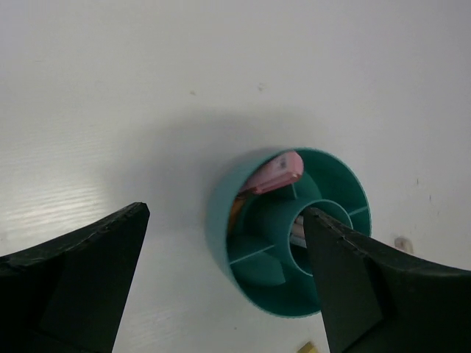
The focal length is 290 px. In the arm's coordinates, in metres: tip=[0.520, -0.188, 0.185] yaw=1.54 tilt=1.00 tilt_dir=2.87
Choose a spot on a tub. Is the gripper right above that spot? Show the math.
Tub: at (221, 236)
Spot straight below the gripper: (175, 204)
Offset right in the image ≈ 0.023 m
Offset up in the image ≈ -0.023 m
Image right, in the arm's axes = (cos(yaw), sin(yaw)) = (cos(1.54), sin(1.54)) = (0.031, 1.000)
Image up, in the arm's axes = (-sin(yaw), cos(yaw)) = (-1.000, 0.031)
Move = offset right · image right + offset up · image up = 0.023 · (0.031, 1.000) + (-0.023) · (-1.000, 0.031) = (0.024, 0.022) m
New position = tip + move = (0.520, -0.188) + (0.024, 0.022) = (0.544, -0.166) m
Distance to move = √(0.024² + 0.022²) = 0.033 m
Lined up (within 0.02 m)? 0.033 ≥ 0.02, so no
